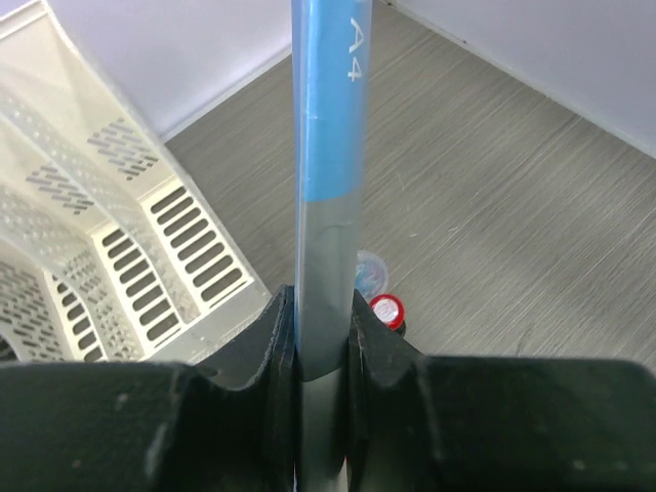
The distance from the camera to point (304, 80) is 2.8 inches.
Looking through the camera, point (239, 375) is about 2.8 inches away.
Between point (69, 92) and point (268, 229), the one that lies farther from the camera is point (268, 229).
Measured from the camera, point (121, 81) is 22.3 inches away.
Judging by eye, point (559, 154) is 20.0 inches from the camera.
The Euclidean distance from point (304, 80) to point (239, 375) measures 2.1 inches.
